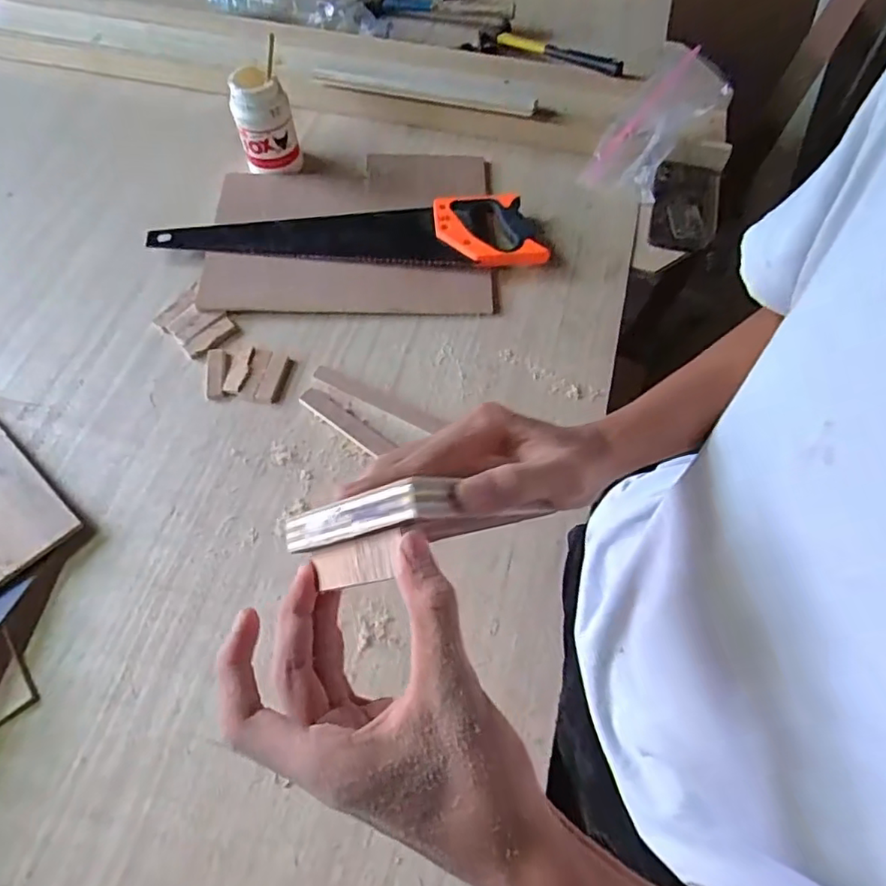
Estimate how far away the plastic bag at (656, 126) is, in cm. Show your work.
Opposite edges: (698, 47), (597, 189)
Physical size ≈ 25.9 cm
Size in pixels = √((698 - 597)² + (189 - 47)²) = 174 px
Focal length ≈ 590 px
Distance from the camera = focal length · physical size / size in pixels = 590 · 25.9 / 174 = 87.8 cm
